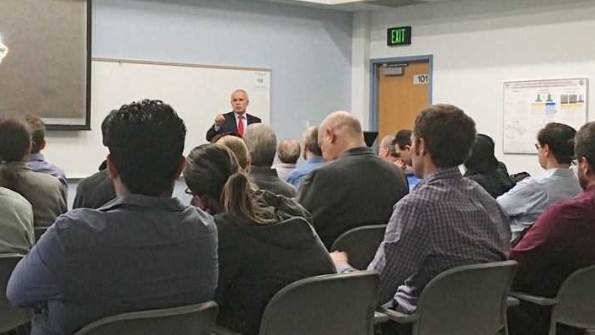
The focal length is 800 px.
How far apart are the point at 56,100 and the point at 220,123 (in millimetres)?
1704

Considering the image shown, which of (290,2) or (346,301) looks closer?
(346,301)

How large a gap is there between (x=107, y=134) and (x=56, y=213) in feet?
5.69

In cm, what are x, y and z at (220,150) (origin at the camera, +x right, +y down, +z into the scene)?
(-25, -5, 256)

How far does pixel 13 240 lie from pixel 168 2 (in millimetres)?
5400

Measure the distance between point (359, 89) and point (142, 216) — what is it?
778 cm

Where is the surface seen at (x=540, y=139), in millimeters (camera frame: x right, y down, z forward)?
(1202, -138, 3933)

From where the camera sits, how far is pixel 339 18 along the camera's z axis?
950 cm

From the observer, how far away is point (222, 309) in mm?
2424

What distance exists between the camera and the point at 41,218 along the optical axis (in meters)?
3.60

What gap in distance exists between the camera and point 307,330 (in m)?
2.34

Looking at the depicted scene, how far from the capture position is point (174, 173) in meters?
2.09

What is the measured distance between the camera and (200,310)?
1970 millimetres

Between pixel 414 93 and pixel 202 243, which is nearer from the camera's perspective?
pixel 202 243

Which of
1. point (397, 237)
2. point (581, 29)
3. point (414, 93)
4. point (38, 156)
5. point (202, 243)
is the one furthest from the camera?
point (414, 93)

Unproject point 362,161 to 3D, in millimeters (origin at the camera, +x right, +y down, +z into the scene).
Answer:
(298, -27, 3630)

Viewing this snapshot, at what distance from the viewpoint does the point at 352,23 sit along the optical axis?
380 inches

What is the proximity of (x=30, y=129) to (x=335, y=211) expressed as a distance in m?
1.66

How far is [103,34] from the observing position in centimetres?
760

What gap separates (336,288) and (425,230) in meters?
0.47

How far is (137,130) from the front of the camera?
80.0 inches

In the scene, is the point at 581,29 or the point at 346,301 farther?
the point at 581,29

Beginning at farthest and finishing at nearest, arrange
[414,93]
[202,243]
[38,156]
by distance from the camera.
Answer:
[414,93], [38,156], [202,243]
